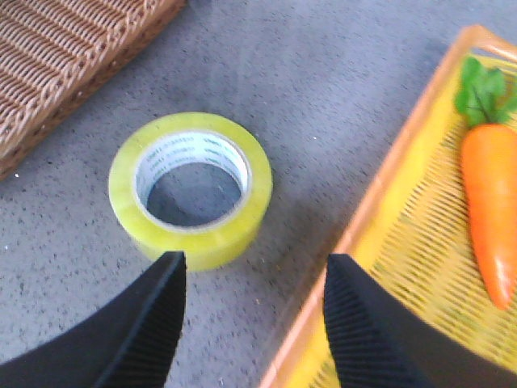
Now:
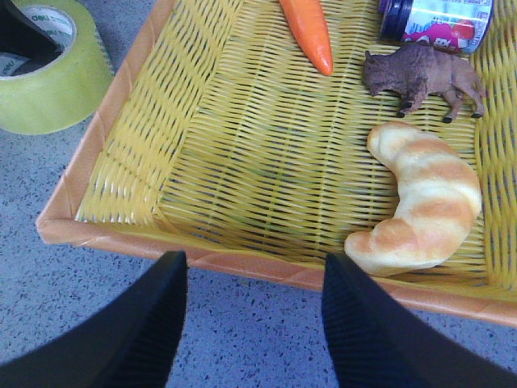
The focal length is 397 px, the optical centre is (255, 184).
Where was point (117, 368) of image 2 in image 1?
on the gripper
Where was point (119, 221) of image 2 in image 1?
out of view
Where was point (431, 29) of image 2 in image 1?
out of view
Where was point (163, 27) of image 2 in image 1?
[356, 249]
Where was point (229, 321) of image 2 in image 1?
out of view
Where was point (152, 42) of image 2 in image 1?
hidden
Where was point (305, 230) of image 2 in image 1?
out of view
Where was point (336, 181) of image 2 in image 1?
out of view
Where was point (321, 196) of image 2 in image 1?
out of view
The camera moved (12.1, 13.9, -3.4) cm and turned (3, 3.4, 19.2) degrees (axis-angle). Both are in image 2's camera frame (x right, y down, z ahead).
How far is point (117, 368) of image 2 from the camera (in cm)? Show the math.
Same point in image 1: it moves with the camera, so can't triangulate
Depth ≈ 6.1 cm
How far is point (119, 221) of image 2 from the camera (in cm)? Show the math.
Same point in image 1: out of view, so can't triangulate
Depth ≈ 23.6 cm
